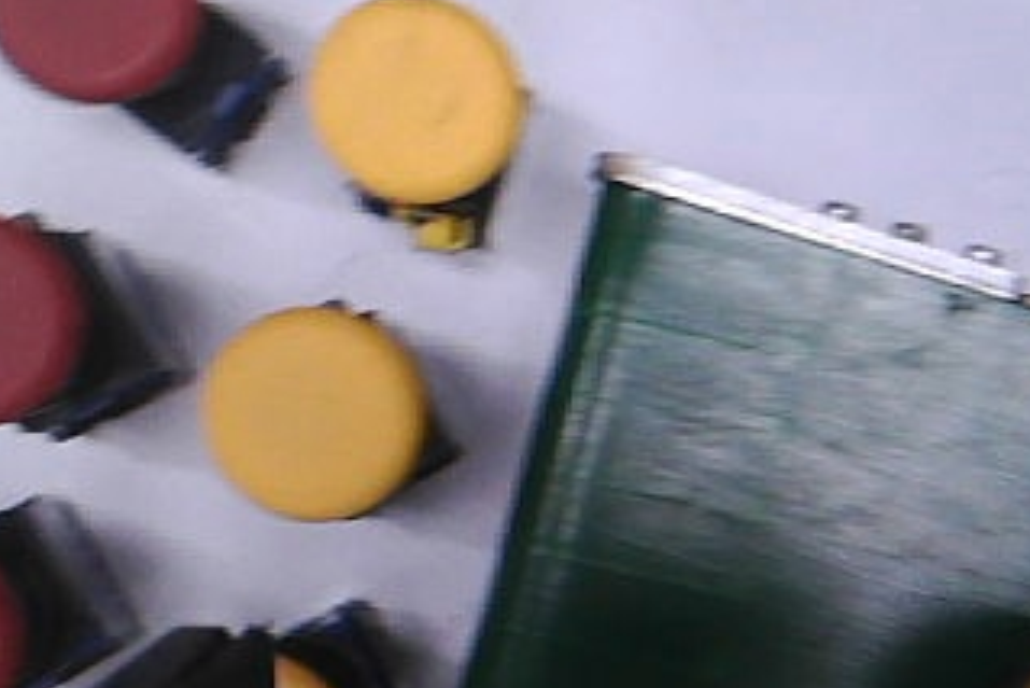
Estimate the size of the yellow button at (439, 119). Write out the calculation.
Physical size ≈ 3.8 cm
Edge pixels: (340, 20), (493, 174)
Apparent size = √((493 − 340)² + (174 − 20)²) = 217 px
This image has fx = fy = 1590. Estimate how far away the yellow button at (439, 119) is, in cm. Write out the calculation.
Distance = focal length × physical size ÷ apparent size = 1590 × 3.8 ÷ 217 = 27.8 cm
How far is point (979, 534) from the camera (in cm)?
28.9
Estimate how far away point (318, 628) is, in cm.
33.1
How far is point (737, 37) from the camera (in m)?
0.36
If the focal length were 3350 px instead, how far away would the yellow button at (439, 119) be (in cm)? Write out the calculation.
Distance = focal length × physical size ÷ apparent size = 3350 × 3.8 ÷ 217 = 58.7 cm
